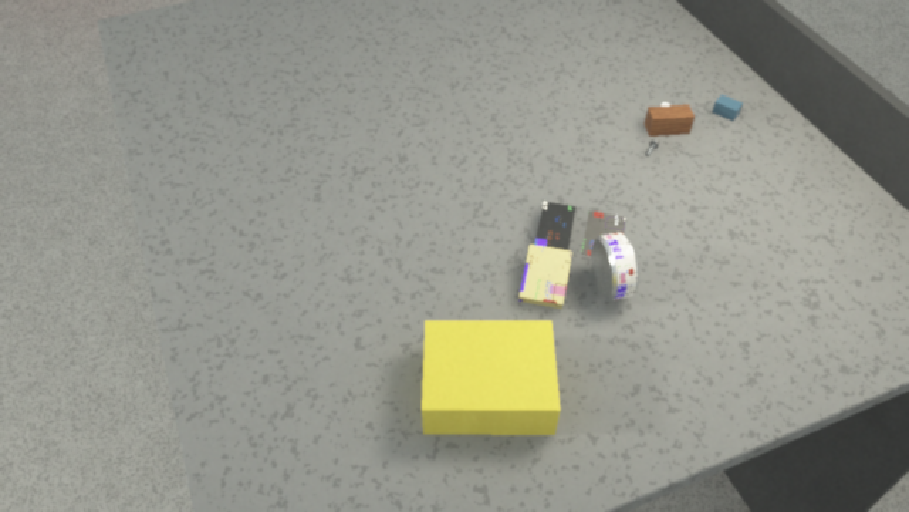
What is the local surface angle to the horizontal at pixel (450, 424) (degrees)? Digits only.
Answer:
90
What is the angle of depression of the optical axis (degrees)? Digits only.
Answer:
49
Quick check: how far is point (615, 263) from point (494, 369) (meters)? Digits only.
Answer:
0.211
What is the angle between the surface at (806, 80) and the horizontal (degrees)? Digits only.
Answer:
90
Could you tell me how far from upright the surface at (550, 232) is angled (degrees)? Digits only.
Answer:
90
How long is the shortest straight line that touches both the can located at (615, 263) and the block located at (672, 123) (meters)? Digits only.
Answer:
0.281
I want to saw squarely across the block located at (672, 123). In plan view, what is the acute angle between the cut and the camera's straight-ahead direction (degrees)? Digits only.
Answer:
6
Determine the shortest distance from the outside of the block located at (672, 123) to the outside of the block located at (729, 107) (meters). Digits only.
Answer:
0.055
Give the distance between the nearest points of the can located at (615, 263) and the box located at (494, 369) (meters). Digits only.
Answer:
0.101
